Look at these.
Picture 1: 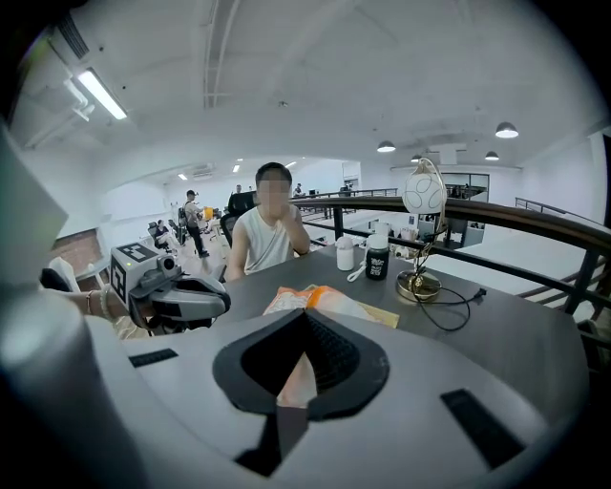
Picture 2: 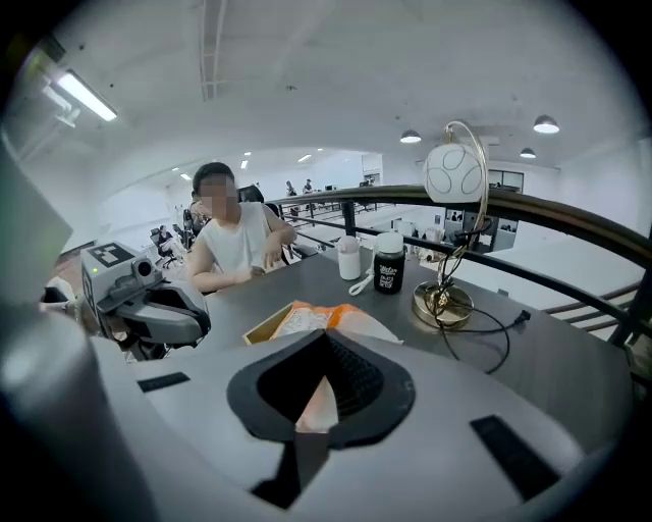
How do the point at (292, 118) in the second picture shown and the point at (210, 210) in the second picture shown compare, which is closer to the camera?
point at (210, 210) in the second picture shown

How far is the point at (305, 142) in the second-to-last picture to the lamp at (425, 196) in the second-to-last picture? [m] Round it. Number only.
4.0

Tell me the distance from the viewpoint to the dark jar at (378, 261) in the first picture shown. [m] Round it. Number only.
0.5

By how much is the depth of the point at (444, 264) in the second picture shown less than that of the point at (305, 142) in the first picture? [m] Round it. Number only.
3.1

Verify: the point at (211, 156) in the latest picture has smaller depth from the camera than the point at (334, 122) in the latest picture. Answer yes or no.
yes

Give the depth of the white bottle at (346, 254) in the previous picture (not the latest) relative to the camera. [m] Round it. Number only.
0.6

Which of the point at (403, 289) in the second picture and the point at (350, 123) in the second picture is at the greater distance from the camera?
point at (350, 123) in the second picture

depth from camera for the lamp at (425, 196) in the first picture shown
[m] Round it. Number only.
0.3

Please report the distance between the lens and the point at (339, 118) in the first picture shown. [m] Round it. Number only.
3.1

